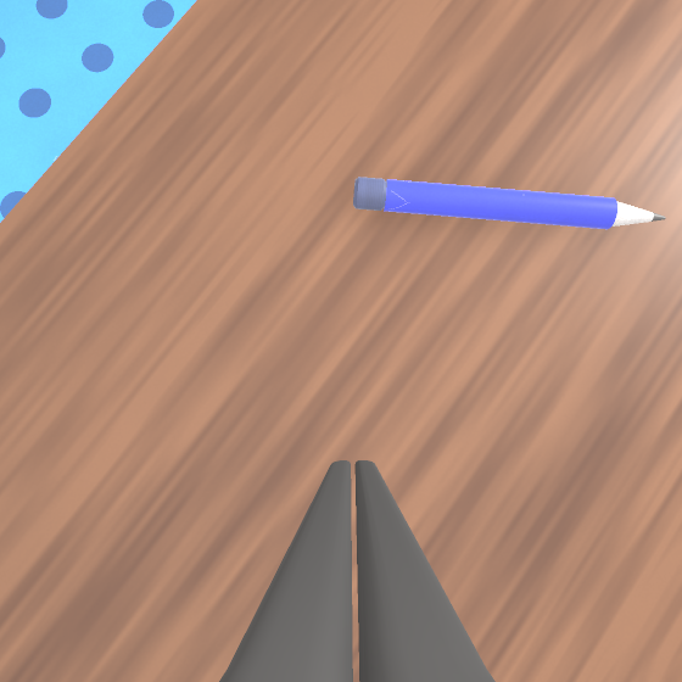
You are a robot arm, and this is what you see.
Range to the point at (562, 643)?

152 mm

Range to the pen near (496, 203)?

161 mm

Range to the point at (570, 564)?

156 mm

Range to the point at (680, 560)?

157 mm

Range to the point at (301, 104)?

174 mm

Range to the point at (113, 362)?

161 mm

